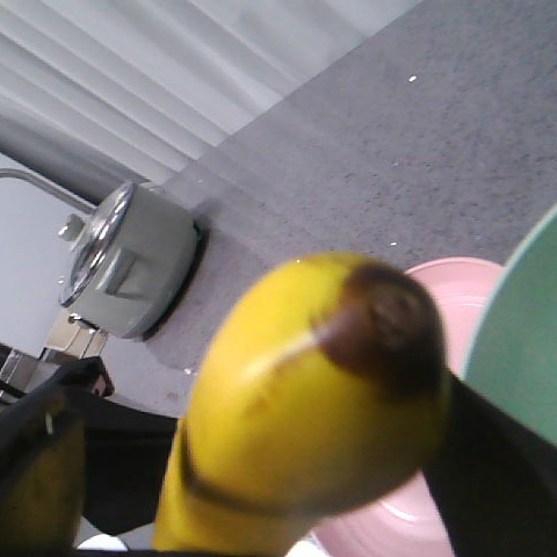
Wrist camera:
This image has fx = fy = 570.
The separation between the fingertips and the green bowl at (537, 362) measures 16 centimetres.
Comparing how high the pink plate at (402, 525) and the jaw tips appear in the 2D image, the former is lower.
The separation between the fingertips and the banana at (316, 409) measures 4 centimetres.
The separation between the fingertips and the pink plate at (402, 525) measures 26 centimetres.
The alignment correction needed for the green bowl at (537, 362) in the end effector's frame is 12 centimetres to the right and 4 centimetres down.
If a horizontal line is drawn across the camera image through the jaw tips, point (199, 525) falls below it.
